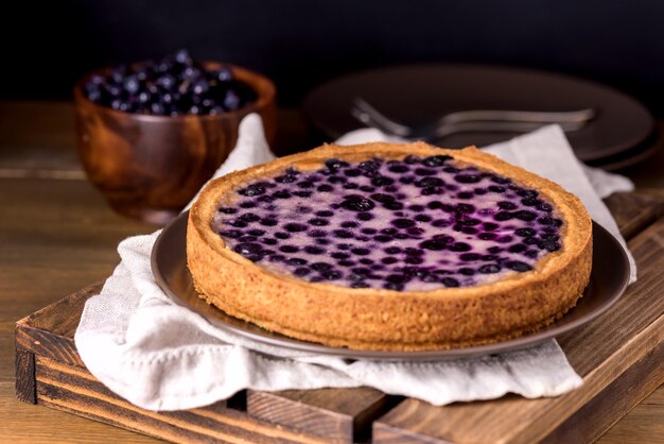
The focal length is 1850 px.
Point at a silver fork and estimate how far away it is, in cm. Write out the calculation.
Position in the image: (471, 122)
Opposite edges: (359, 120), (594, 116)
Span in the image = sqrt((594 - 359)^2 + (120 - 116)^2) = 235 px
Actual span: about 18.1 cm
Depth = focal length * actual span / span in the image = 1850 * 18.1 / 235 = 142.5 cm
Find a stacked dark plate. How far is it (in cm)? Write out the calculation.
Position in the image: (491, 90)
Opposite edges: (313, 90), (653, 122)
Span in the image = sqrt((653 - 313)^2 + (122 - 90)^2) = 342 px
Actual span: about 27.2 cm
Depth = focal length * actual span / span in the image = 1850 * 27.2 / 342 = 147.1 cm
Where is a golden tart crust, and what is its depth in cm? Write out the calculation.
Position in the image: (387, 305)
Opposite edges: (190, 267), (588, 279)
Span in the image = sqrt((588 - 190)^2 + (279 - 267)^2) = 398 px
Actual span: about 21.1 cm
Depth = focal length * actual span / span in the image = 1850 * 21.1 / 398 = 98.1 cm
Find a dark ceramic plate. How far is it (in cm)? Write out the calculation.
Position in the image: (580, 314)
Opposite edges: (156, 280), (614, 302)
Span in the image = sqrt((614 - 156)^2 + (302 - 280)^2) = 459 px
Actual span: about 26.0 cm
Depth = focal length * actual span / span in the image = 1850 * 26.0 / 459 = 104.8 cm
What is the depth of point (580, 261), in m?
1.024
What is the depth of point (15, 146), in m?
1.476
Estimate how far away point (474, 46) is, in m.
1.603
